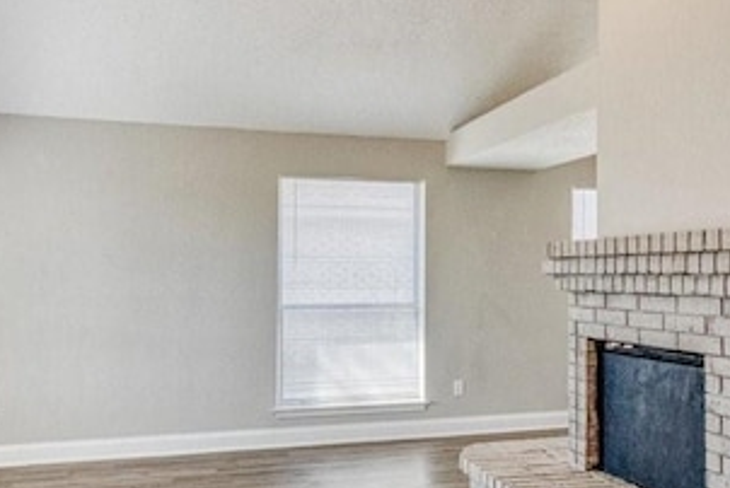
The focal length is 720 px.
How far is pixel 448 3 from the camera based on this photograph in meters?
4.50

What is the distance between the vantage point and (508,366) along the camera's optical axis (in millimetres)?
6053

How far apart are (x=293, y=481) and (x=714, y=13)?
350 centimetres

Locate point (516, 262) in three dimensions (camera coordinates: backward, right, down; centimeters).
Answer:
(-613, 130, 17)

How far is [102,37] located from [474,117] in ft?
8.96

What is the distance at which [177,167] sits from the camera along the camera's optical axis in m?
5.57

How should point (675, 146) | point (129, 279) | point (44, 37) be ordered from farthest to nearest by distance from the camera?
point (129, 279) > point (44, 37) > point (675, 146)

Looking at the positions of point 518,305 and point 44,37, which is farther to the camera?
point 518,305

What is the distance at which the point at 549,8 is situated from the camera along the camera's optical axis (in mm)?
4639

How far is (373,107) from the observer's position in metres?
5.49

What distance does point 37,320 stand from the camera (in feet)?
17.2

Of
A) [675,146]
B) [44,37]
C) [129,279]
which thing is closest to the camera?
[675,146]

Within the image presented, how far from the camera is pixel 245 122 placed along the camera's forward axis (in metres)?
5.60

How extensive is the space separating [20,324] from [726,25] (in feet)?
15.6

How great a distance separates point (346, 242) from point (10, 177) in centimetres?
248

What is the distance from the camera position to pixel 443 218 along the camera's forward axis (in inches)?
237

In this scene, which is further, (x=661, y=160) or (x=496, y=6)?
(x=496, y=6)

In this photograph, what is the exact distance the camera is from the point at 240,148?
18.7 feet

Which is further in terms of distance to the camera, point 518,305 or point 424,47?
point 518,305

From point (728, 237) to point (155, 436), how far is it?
4.31 metres

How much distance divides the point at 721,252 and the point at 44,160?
4604 mm

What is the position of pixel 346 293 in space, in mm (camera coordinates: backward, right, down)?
(-5804, -138, 416)

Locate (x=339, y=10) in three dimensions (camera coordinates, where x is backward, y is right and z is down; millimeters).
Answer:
(-4475, -144, -1387)
